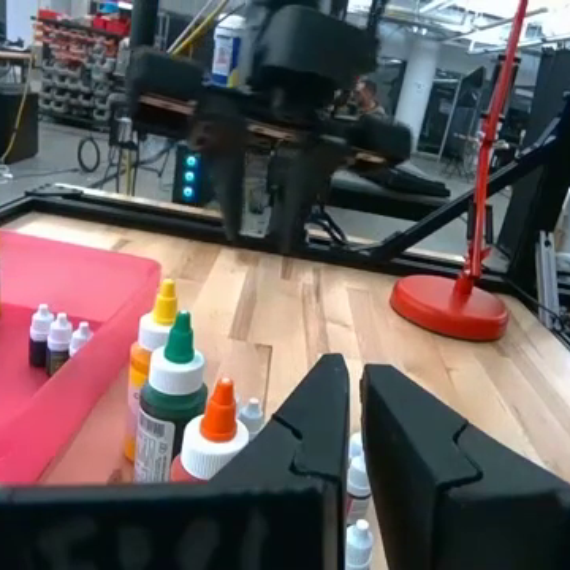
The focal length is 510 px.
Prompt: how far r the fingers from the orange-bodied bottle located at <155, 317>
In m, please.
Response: 0.207 m

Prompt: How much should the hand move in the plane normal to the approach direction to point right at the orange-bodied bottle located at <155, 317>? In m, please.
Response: left 0.100 m, down 0.059 m

